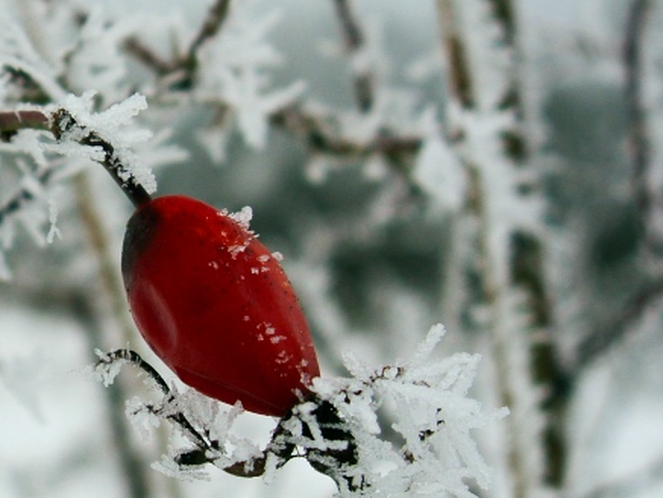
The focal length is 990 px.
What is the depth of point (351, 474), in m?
0.069
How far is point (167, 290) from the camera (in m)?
0.069
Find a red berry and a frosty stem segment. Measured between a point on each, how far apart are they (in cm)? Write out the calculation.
Red berry: at (216, 305), depth ≈ 6.9 cm
Frosty stem segment: at (108, 158), depth ≈ 6.9 cm
Offset across the image ≈ 1.3 cm
Depth offset = 6.9 − 6.9 = 0.0 cm
Total distance = √(offset across the image² + depth offset²) = √(1.3² + 0.0²) = 1.3 cm
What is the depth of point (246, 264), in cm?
6.9
